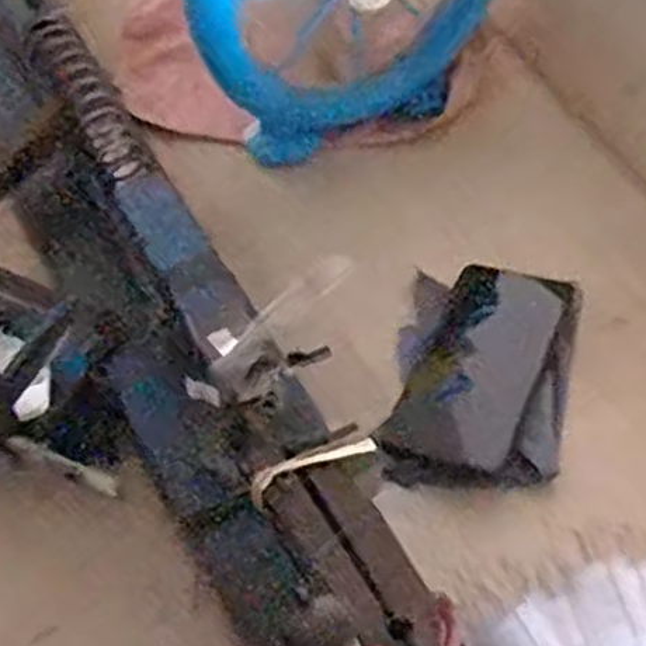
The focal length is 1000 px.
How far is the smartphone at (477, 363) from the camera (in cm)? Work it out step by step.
Opposite edges: (477, 265), (477, 486)
True span parallel to the image plane ~ 14.2 cm
Span in pixels = 486 - 265 = 221 px
Depth = focal length * true span / span in pixels = 1000 * 14.2 / 221 = 64.3 cm
